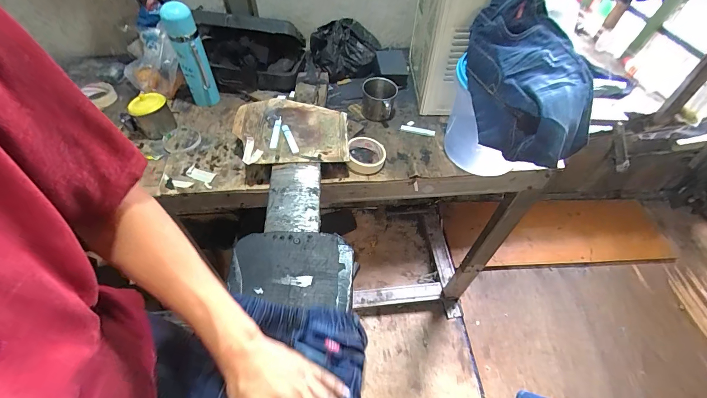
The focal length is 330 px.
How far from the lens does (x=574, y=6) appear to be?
641 millimetres

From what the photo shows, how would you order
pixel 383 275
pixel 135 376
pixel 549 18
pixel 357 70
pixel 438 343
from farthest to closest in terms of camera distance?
pixel 383 275 → pixel 438 343 → pixel 357 70 → pixel 549 18 → pixel 135 376

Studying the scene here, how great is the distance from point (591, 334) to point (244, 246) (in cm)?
147.2

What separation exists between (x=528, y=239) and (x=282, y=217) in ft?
4.450

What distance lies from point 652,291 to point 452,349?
38.80 inches

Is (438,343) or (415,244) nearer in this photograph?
(438,343)

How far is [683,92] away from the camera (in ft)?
4.612

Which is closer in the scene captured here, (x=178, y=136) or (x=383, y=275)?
(x=178, y=136)

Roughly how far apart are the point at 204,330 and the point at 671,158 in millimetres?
2174

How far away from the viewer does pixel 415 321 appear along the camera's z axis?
4.451 feet

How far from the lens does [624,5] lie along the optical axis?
1868 millimetres

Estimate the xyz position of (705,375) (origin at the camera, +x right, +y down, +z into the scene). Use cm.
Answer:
(135.4, 67.8, 128.5)

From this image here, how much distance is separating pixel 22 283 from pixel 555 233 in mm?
1793

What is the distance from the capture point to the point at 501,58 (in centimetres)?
55.4

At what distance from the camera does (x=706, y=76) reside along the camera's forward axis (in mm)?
1370

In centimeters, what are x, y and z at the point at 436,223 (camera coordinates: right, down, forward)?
(37.0, 11.0, 149.3)

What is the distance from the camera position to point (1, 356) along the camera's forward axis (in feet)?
0.771

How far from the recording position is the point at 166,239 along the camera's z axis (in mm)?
373

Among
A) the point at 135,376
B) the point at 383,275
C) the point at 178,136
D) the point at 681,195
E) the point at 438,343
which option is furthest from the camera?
the point at 681,195

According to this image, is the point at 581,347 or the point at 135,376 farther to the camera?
the point at 581,347

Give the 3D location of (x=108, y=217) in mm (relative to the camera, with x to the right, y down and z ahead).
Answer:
(-252, 19, 344)

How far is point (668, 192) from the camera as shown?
6.019 feet

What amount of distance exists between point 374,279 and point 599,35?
6.180ft
